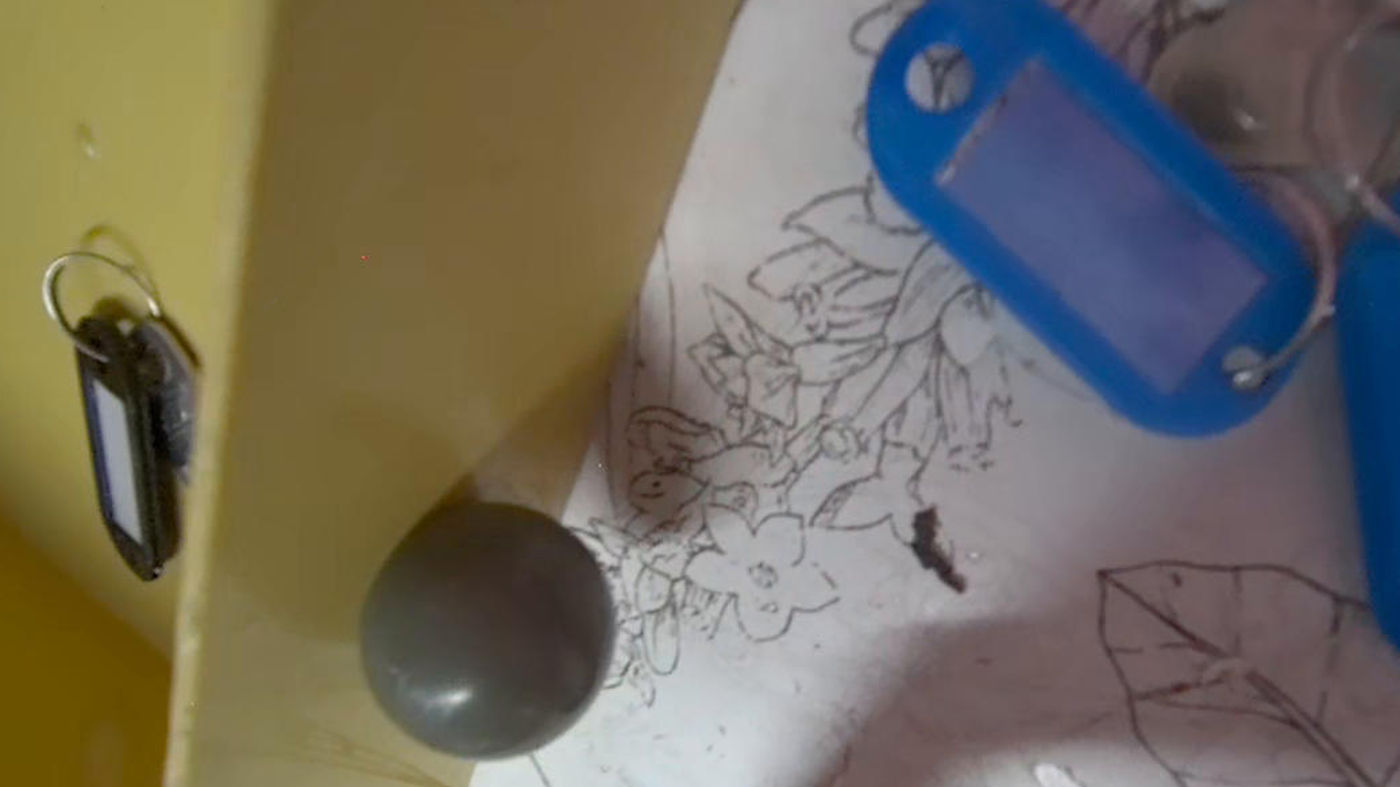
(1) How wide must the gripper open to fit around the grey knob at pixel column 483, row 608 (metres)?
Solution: 0.027
